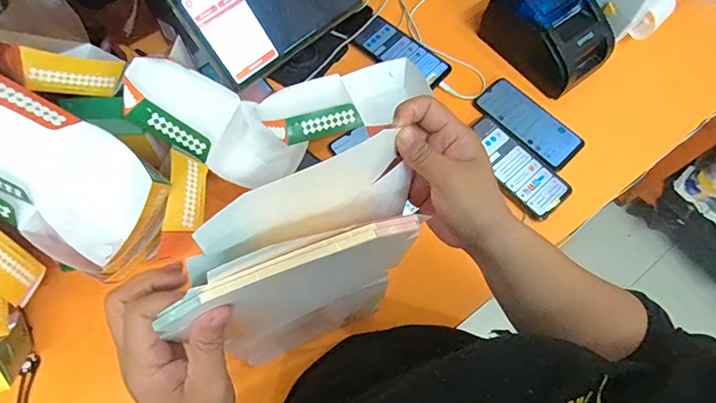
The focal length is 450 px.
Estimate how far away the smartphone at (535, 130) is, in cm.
68.6
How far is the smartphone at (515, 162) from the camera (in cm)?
65.6
